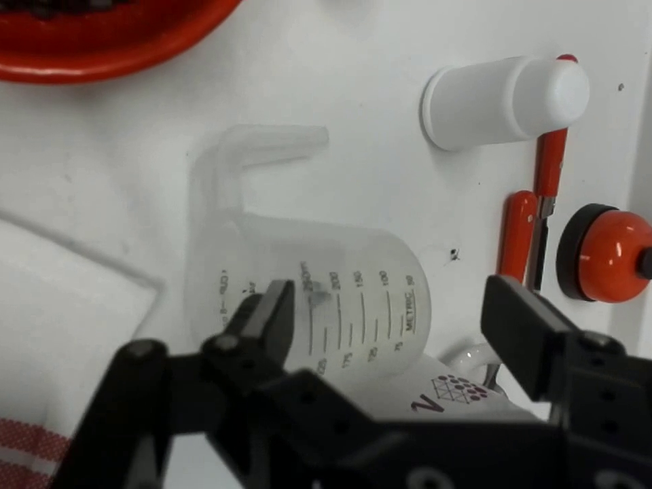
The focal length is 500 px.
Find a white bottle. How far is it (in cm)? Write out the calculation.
Location: (487, 104)
Opposite edges: (499, 60), (510, 142)
Apparent size = √((510 - 499)² + (142 - 60)²) = 83 px
Actual size ≈ 4.1 cm
Depth = focal length · actual size / apparent size = 500 · 4.1 / 83 = 24.7 cm
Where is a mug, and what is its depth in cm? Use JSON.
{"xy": [435, 393], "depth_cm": 25.0}
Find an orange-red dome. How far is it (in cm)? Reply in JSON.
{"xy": [617, 255], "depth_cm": 32.6}
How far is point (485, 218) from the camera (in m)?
0.31
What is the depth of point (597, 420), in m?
0.09
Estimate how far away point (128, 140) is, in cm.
20.2
